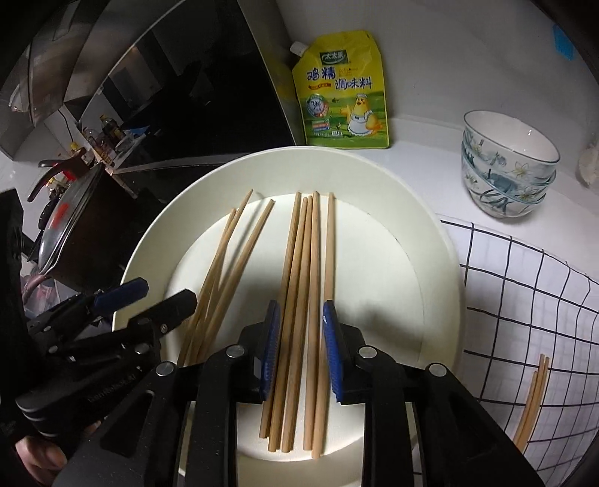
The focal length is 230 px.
Pick the farther one: the point at column 346, row 108 or the point at column 331, row 189. Between the point at column 346, row 108 and the point at column 331, row 189, the greater distance from the camera belongs to the point at column 346, row 108.
How far is the point at column 464, row 175 from me, looking through this camera? The point at column 464, row 175 appears at a camera distance of 19.8 cm.
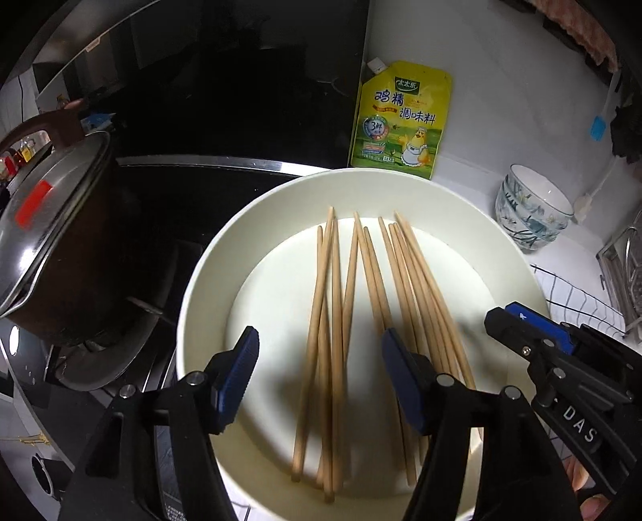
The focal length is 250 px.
Pick the farther one: the point at column 277, row 360 or the point at column 455, row 312. Between the point at column 277, row 360 and the point at column 455, row 312, the greater distance from the camera belongs to the point at column 455, row 312.
How far is the point at column 477, row 140 from me, looking through this camera? The point at column 477, row 140 appears at a camera distance of 28.6 cm.
